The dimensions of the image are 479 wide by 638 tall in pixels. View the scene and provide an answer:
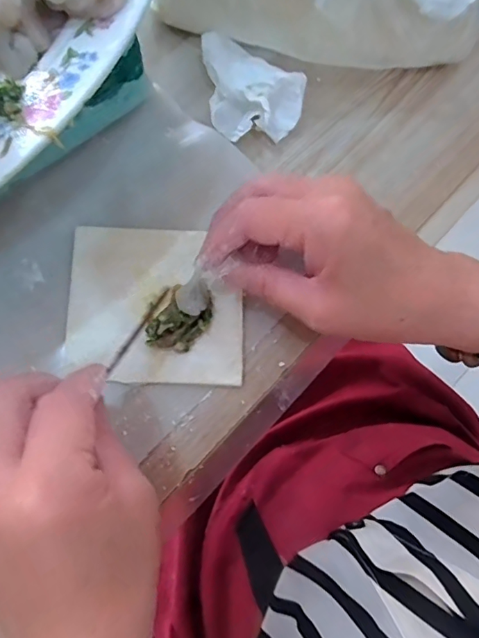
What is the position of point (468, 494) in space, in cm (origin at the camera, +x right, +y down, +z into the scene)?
(13.4, 10.3, 28.3)

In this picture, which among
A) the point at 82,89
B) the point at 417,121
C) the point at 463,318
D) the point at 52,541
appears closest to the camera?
the point at 52,541

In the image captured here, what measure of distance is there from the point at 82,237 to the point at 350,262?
164 millimetres

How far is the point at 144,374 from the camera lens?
27.3 cm

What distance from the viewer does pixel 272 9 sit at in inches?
10.03

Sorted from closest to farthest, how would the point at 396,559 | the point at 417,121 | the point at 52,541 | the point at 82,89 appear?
the point at 52,541 → the point at 82,89 → the point at 396,559 → the point at 417,121

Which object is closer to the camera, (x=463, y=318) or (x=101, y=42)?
(x=101, y=42)

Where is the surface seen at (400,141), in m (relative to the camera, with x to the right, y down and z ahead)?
(0.105, -0.116, 0.317)

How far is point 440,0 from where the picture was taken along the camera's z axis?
249 millimetres

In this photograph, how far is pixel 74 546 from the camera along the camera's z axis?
16.1 centimetres

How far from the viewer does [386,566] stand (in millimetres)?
256

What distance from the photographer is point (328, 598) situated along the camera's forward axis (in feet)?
0.928

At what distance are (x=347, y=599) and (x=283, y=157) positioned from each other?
268 millimetres

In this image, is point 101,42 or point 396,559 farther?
point 396,559

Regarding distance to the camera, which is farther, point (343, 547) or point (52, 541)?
point (343, 547)

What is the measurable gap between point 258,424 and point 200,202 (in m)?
0.138

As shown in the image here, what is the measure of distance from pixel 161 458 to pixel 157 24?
28.2cm

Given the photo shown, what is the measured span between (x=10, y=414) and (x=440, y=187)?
0.912 ft

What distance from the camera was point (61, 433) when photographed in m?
0.174

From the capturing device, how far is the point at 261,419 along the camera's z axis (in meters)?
0.277

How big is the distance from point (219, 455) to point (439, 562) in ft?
0.410

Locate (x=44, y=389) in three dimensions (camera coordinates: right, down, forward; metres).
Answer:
(-0.082, 0.030, 0.204)

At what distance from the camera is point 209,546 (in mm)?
454
